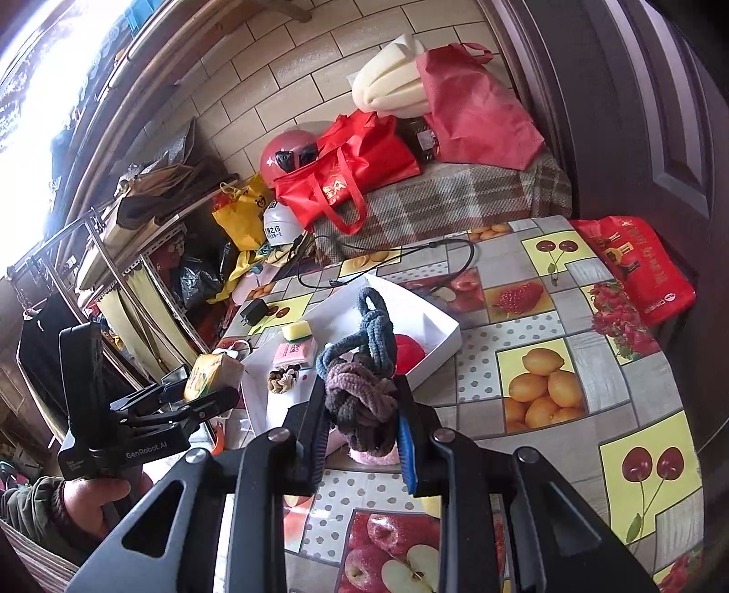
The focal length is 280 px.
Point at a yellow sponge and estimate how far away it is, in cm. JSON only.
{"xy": [297, 330], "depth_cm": 45.2}
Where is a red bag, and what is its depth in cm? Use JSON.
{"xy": [363, 155], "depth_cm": 62.1}
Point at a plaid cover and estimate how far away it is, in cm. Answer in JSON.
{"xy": [451, 198], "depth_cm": 64.0}
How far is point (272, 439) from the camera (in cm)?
7.4
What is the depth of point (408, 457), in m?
0.074
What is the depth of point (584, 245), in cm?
38.5
